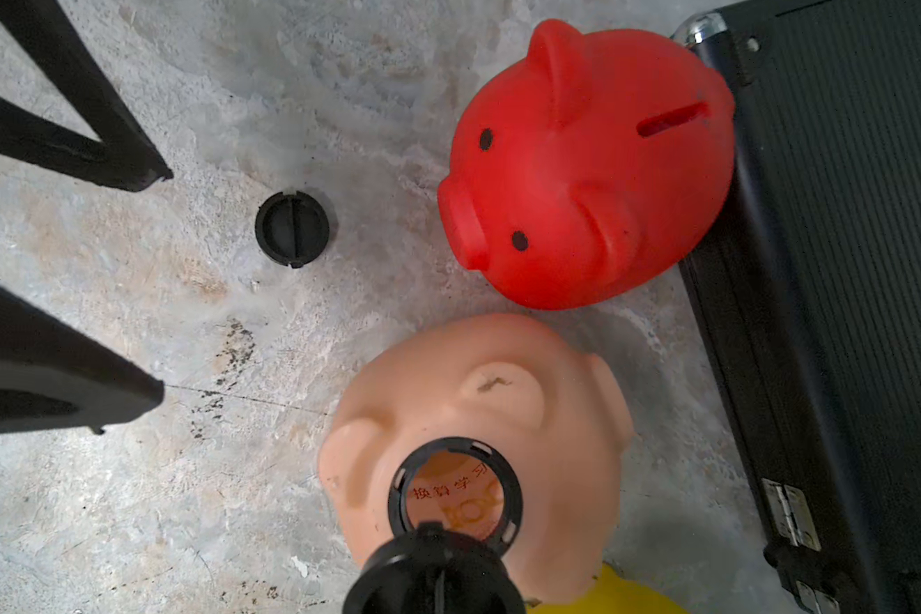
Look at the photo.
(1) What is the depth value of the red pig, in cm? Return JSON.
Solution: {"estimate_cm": 16.0}
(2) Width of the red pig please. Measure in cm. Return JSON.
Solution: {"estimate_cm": 10.2}
